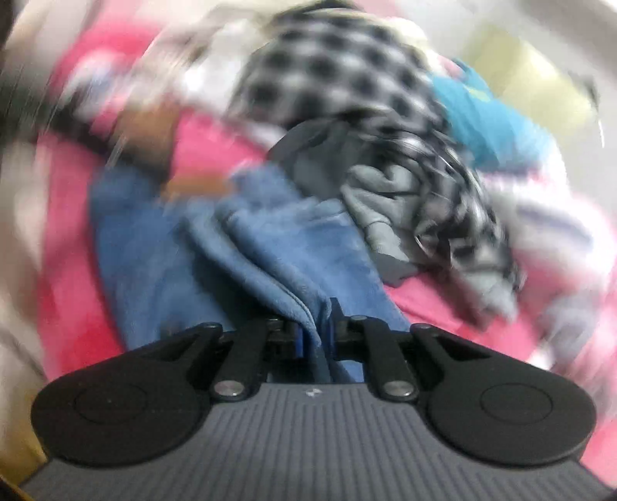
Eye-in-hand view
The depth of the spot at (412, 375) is 6 cm.
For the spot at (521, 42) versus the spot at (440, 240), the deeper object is the spot at (521, 42).
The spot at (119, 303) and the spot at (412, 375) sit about 15 cm from each other.
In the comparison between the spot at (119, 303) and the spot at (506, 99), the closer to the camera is the spot at (119, 303).
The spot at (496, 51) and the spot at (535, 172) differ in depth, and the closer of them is the spot at (535, 172).
